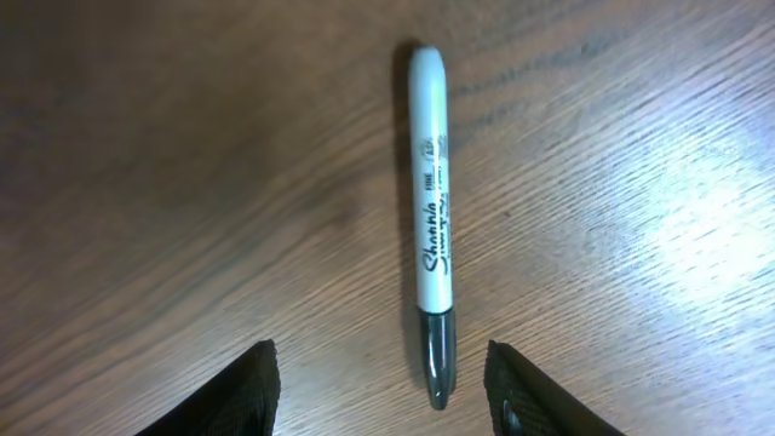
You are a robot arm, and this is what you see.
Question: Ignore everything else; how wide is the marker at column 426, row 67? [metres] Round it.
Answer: 0.01

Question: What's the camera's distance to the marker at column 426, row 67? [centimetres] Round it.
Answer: 11

